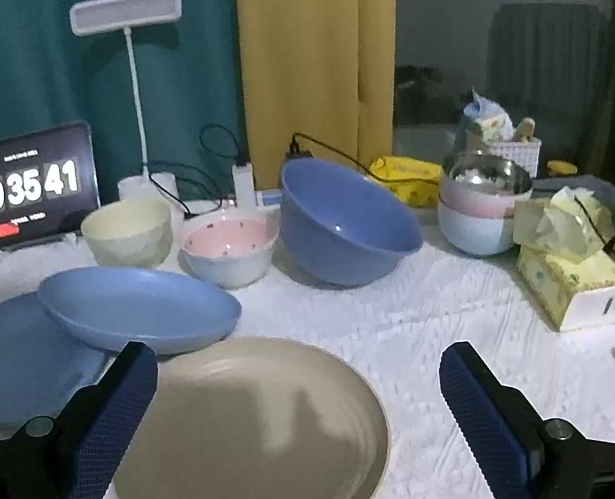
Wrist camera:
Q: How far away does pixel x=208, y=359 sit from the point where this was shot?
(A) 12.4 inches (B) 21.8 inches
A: A
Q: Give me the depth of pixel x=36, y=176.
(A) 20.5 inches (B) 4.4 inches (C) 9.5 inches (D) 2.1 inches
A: A
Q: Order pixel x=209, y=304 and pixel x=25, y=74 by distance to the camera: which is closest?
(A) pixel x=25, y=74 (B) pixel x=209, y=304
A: B
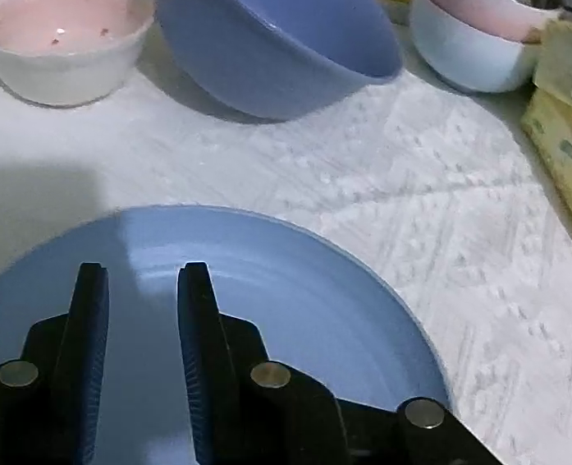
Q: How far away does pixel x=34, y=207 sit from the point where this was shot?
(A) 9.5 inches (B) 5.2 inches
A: A
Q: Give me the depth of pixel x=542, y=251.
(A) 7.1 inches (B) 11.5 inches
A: B
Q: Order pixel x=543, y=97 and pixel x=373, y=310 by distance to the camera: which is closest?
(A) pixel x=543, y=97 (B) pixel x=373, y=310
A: B
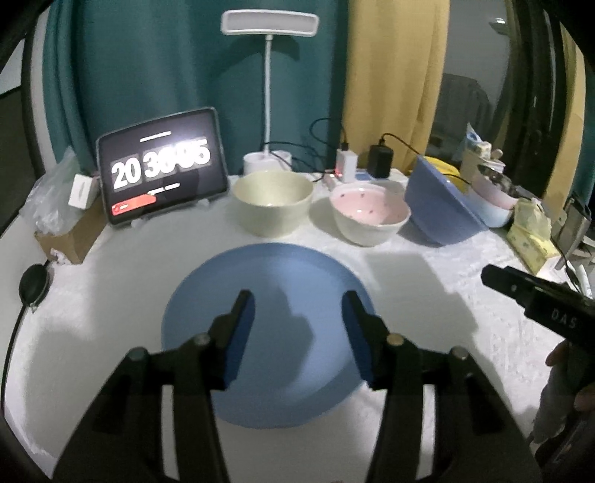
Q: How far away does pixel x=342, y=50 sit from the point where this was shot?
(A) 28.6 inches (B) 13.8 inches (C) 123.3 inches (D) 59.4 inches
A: B
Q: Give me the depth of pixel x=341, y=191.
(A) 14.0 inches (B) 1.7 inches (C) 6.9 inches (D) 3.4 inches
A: A
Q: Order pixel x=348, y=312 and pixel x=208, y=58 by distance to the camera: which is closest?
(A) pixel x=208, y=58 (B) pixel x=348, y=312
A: B
